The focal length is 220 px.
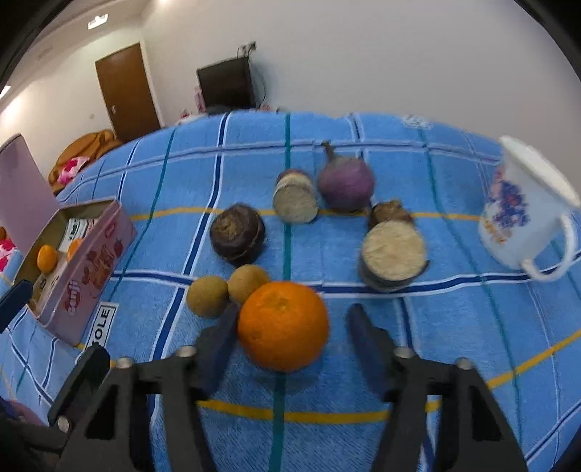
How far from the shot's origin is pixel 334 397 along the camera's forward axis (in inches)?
3.86

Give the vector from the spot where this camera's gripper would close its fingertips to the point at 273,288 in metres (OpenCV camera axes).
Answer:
(-0.011, -0.018, -0.021)

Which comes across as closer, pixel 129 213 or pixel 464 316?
pixel 464 316

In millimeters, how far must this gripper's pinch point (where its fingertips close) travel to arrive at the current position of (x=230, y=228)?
74

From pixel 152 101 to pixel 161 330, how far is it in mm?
4624

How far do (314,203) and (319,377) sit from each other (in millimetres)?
123

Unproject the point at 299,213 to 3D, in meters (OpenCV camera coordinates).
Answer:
(0.005, -0.030, 0.178)

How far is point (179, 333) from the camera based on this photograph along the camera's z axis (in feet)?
0.41

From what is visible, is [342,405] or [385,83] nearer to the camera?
[342,405]

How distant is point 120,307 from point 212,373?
13.1 cm

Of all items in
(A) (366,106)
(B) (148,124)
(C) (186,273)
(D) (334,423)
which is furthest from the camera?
(B) (148,124)

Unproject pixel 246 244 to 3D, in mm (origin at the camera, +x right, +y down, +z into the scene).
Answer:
(-33, -4, 152)

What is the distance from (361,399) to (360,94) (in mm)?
1308

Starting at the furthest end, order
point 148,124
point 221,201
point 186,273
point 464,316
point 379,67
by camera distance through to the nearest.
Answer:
point 148,124
point 379,67
point 221,201
point 186,273
point 464,316

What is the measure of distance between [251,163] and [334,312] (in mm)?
173

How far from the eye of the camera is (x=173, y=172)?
23.0 centimetres

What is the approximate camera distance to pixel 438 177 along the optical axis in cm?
19.4

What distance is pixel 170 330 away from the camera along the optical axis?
0.12m

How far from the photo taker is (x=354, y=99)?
1001 millimetres

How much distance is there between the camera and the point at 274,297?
103mm

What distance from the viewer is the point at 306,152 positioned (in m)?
0.21

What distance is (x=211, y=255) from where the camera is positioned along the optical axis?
0.17m

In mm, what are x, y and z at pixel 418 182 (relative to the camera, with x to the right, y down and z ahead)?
(130, -71, 198)

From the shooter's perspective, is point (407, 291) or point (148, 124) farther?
point (148, 124)

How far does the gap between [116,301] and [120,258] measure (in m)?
0.06

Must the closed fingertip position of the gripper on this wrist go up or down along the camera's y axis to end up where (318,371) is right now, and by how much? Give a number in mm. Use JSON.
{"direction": "down", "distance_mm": 30}

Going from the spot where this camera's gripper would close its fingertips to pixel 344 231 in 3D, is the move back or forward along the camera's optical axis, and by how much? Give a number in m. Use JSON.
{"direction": "forward", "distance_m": 0.049}
